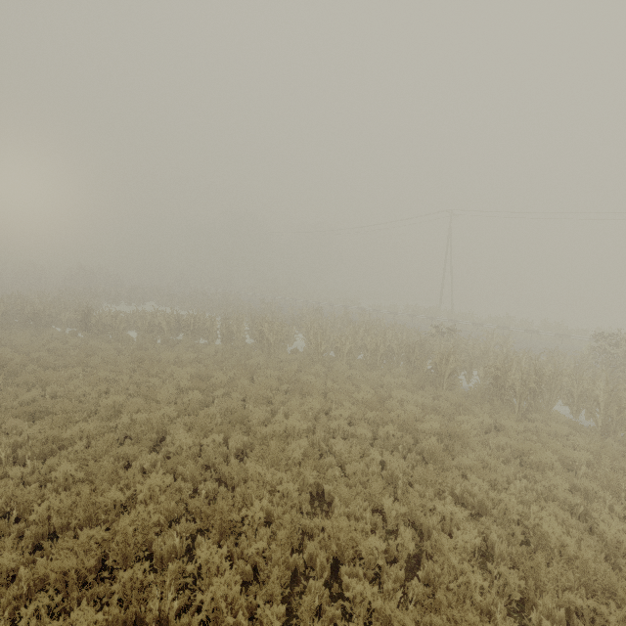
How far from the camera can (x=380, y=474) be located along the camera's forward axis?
716 centimetres

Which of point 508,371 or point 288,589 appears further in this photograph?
point 508,371

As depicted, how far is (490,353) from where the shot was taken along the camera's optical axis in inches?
581

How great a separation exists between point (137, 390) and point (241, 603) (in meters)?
8.09

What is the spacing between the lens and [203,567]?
4371mm

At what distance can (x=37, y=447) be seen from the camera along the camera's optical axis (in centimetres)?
701

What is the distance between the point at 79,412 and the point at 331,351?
1293cm

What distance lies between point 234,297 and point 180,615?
100 ft

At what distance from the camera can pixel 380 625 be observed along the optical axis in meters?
3.86

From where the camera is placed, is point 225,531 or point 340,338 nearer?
point 225,531

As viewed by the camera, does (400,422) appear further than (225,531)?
Yes

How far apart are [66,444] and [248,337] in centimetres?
1535

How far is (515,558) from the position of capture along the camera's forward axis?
4809mm

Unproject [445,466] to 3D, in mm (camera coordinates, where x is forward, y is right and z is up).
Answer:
(7262, 3075, -3551)

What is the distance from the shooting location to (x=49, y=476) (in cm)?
580

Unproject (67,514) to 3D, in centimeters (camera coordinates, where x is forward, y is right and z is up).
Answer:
(523, -411, -338)

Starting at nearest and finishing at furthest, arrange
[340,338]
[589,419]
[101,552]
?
[101,552] < [589,419] < [340,338]

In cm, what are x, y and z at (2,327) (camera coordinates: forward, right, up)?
(1755, -1741, -80)

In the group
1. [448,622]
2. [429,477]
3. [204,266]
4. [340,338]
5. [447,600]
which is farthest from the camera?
[204,266]

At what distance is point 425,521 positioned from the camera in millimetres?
5527

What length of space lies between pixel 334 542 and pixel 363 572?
612mm

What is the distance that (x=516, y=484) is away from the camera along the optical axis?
22.4 feet
